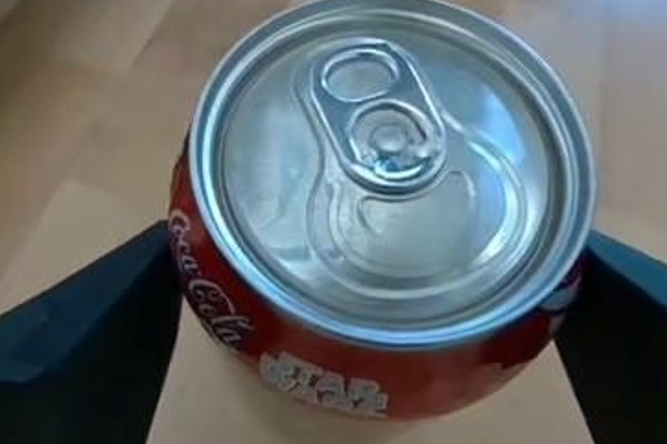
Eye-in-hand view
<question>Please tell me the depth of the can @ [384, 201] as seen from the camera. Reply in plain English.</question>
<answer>8.1cm.</answer>
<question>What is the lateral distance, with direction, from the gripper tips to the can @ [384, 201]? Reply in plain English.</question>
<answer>Roughly 0.2cm to the right.</answer>
